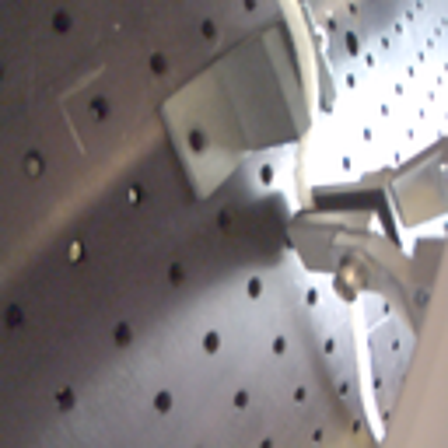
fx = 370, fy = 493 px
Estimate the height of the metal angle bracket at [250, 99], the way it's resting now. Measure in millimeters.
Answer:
29 mm
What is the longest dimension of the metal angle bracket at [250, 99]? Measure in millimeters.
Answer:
45 mm
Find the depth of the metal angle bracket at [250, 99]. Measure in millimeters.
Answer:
127 mm
